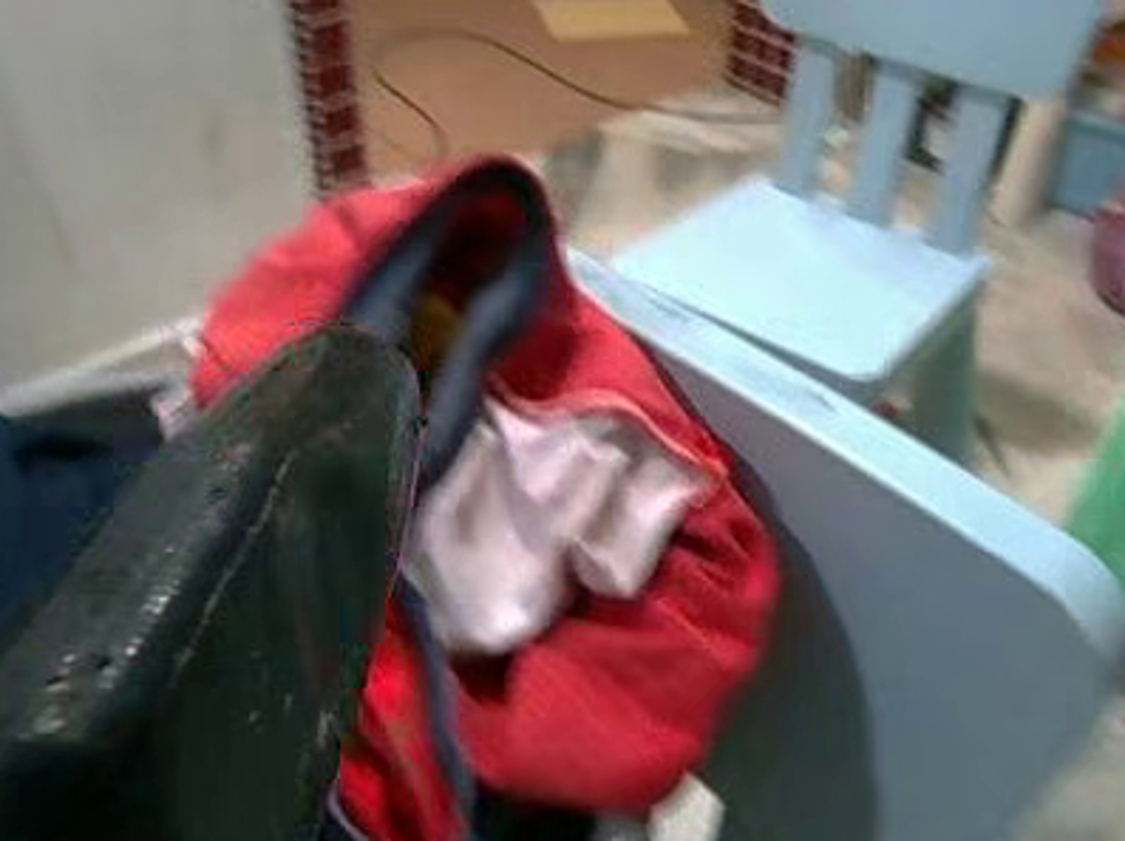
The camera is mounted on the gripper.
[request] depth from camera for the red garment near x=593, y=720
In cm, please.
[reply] 33.6 cm.
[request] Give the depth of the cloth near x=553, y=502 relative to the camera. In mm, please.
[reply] 360 mm.
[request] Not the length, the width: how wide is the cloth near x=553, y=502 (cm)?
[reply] 6.9 cm.
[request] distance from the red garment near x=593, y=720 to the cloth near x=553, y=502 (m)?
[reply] 0.066 m.
